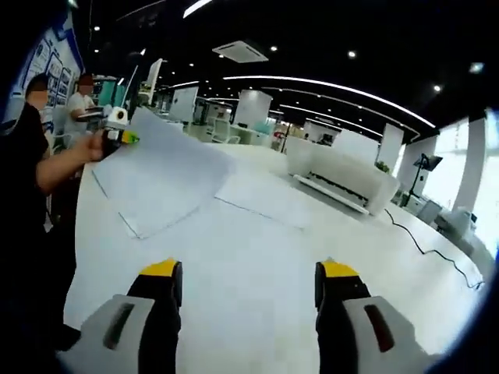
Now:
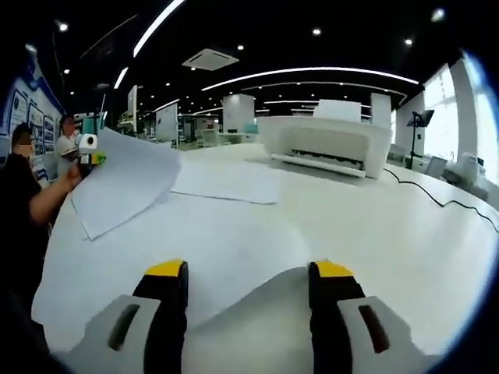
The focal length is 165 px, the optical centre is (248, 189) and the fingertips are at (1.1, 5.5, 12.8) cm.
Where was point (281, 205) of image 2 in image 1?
[306, 231]
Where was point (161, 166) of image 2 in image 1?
[207, 168]
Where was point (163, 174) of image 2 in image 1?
[209, 178]
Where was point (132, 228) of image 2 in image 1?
[179, 231]
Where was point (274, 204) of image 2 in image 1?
[302, 229]
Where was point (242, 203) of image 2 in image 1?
[276, 223]
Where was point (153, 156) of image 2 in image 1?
[198, 154]
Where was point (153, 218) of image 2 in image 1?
[198, 223]
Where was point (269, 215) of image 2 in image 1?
[297, 239]
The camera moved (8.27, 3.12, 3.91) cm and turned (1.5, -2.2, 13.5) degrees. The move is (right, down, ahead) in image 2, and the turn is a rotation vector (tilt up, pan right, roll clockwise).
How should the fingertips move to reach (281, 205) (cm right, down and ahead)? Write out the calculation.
In image 1: (306, 231)
Lens distortion: too large to triangulate
Depth by eye ≈ 23.4 cm
Right of the camera = (x - centre x) × depth / focal length = (281 - 248) × 23.4 / 165 = 4.7 cm
Down from the camera = (y - centre y) × depth / focal length = (205 - 189) × 23.4 / 165 = 2.3 cm
Offset = (right, down, depth) - fingertips = (4.7, 2.3, 23.4) - (1.1, 5.5, 12.8) = (3.6, -3.2, 10.6) cm
Would the fingertips close on that exact spot? no
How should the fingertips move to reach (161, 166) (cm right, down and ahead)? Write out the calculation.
In image 1: (207, 168)
Lens distortion: too large to triangulate
Depth by eye ≈ 26.2 cm
Right of the camera ≈ -15.7 cm
Down from the camera ≈ -4.1 cm
Offset = (right, down, depth) - fingertips = (-15.7, -4.1, 26.2) - (1.1, 5.5, 12.8) = (-16.8, -9.6, 13.4) cm
Would the fingertips close on that exact spot? no
